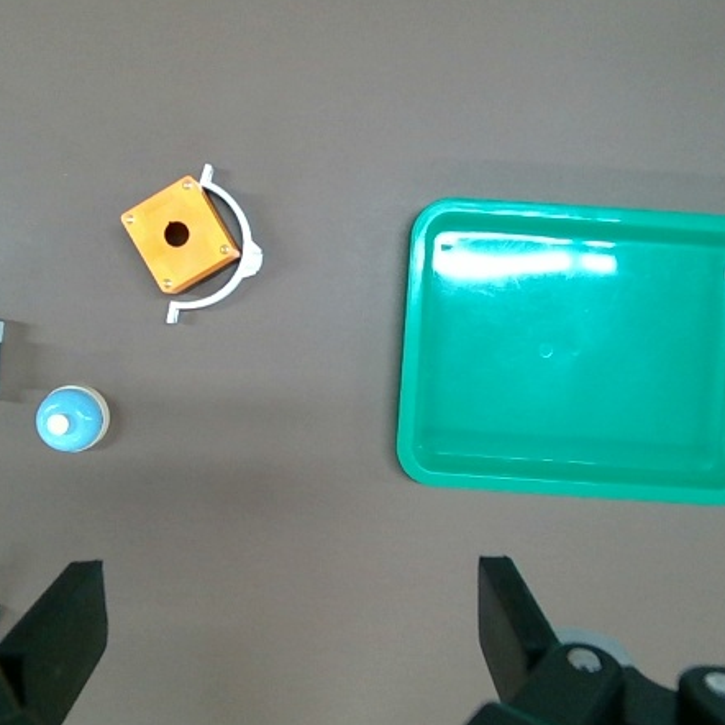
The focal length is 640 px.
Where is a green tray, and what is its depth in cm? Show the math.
Position in the image: (586, 345)
Opposite edges: (578, 493), (597, 209)
Size in the image = sqrt((597 - 578)^2 + (493 - 209)^2) = 285 px
Actual size ≈ 26.0 cm
Depth = focal length * actual size / size in the image = 640 * 26.0 / 285 = 58.4 cm
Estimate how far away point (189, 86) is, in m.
0.597
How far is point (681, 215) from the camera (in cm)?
56.9
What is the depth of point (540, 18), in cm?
58.5
